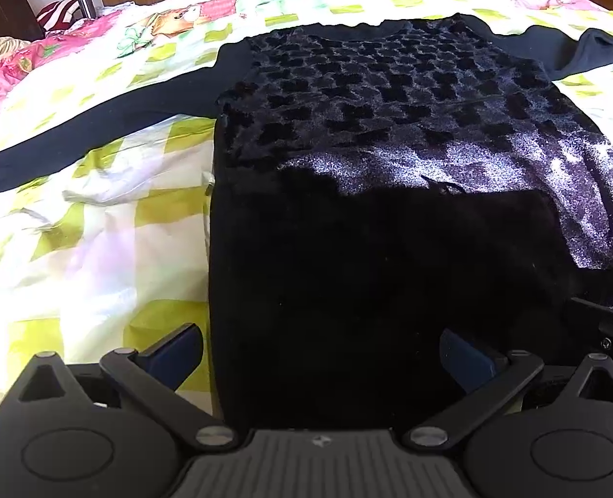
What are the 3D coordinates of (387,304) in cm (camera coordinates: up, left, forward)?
(-2.7, -4.0, 17.5)

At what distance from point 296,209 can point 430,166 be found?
9.1 cm

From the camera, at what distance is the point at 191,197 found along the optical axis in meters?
0.235

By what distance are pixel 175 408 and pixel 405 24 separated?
54.3 cm

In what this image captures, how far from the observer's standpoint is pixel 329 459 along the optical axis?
0.179 ft

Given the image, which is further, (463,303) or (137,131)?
(137,131)

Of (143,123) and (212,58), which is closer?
(143,123)

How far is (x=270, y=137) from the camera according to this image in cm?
28.4

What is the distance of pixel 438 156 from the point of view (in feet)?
0.770

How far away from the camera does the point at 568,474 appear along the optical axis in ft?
0.132

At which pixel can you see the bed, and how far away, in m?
[73, 246], 0.222 m

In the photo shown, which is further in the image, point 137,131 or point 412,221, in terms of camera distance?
point 137,131

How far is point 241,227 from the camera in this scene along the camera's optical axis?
207 millimetres

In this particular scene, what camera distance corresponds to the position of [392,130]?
258 mm

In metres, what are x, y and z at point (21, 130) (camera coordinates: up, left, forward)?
(0.208, 0.514, 0.476)

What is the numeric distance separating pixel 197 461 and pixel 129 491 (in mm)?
14

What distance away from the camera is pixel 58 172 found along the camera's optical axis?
32.4 cm

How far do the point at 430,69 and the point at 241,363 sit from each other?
0.343 metres
